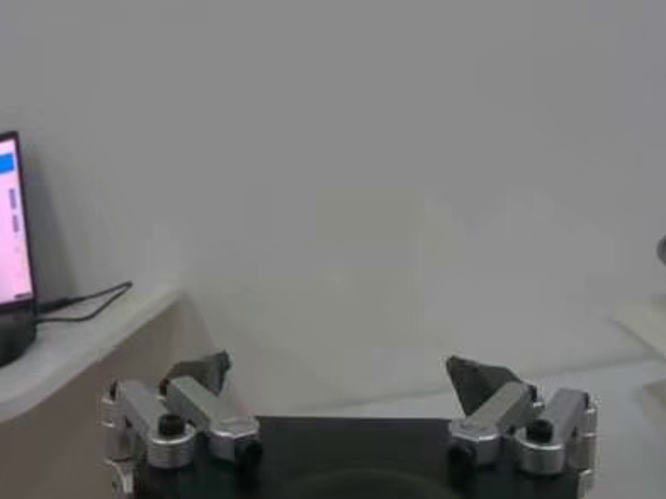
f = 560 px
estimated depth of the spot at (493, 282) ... 697 mm
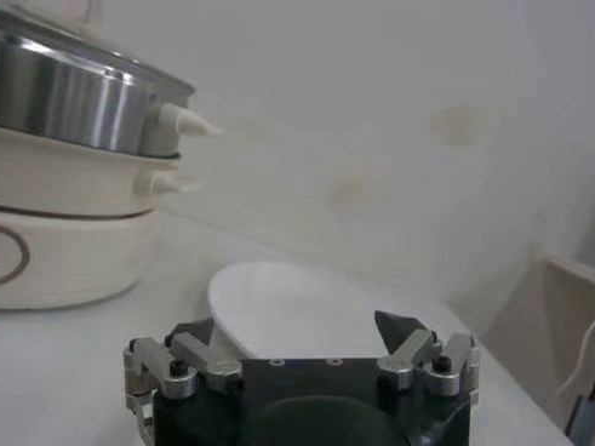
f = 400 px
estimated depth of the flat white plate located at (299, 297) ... 540 mm
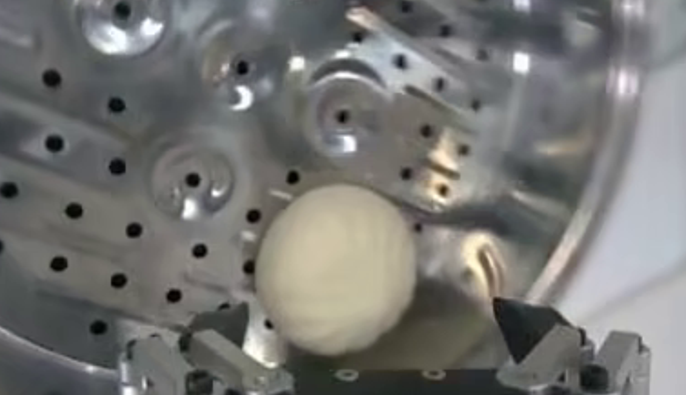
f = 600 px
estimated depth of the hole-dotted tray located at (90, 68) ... 224 mm
